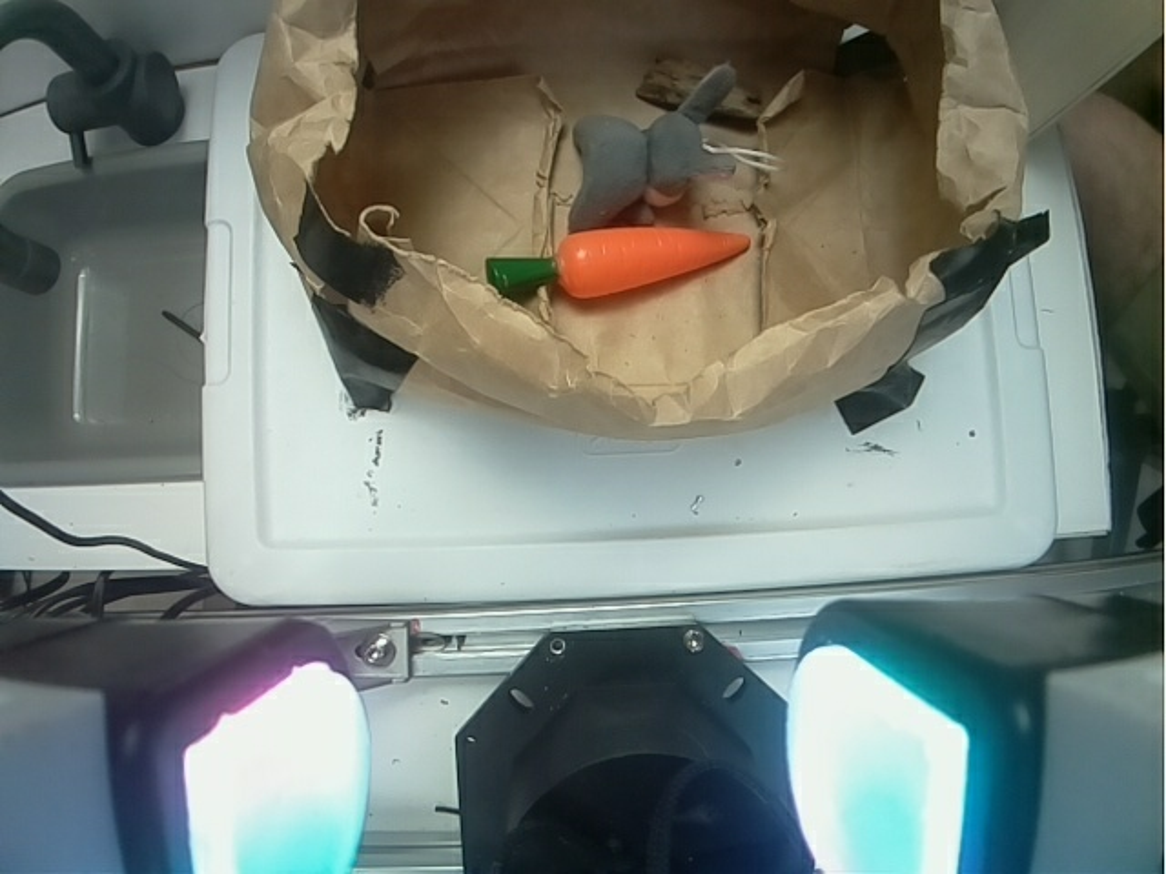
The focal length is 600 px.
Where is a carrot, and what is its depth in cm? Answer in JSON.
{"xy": [605, 263], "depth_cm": 26.3}
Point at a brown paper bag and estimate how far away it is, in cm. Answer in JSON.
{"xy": [414, 159], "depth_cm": 28.8}
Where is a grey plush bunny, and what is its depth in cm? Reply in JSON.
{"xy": [638, 172], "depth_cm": 26.0}
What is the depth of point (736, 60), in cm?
28.5
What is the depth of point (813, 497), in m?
0.28
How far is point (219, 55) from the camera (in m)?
0.31
